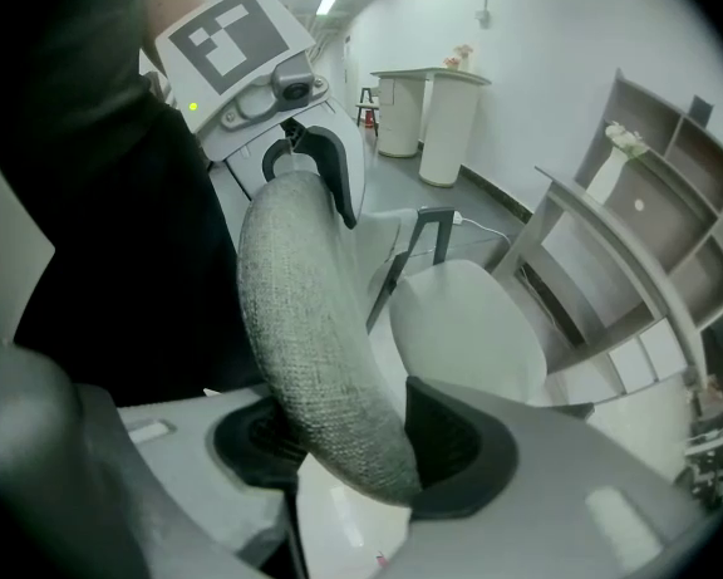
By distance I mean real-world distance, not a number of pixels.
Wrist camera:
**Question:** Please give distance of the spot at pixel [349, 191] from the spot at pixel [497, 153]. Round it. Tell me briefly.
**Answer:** The distance is about 62 inches.

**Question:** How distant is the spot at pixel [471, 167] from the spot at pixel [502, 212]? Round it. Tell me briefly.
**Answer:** Just about 22 inches.

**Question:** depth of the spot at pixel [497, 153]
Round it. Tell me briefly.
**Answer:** About 40 inches from the camera.

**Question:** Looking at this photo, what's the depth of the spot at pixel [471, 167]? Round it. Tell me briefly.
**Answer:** I'd estimate 50 inches.

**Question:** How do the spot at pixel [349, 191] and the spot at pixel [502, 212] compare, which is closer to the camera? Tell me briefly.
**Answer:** The spot at pixel [349, 191] is closest.

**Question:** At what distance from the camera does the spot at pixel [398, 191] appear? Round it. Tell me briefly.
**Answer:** Depth: 47 inches.

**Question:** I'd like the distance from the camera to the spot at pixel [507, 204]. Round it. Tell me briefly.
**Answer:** 42 inches.

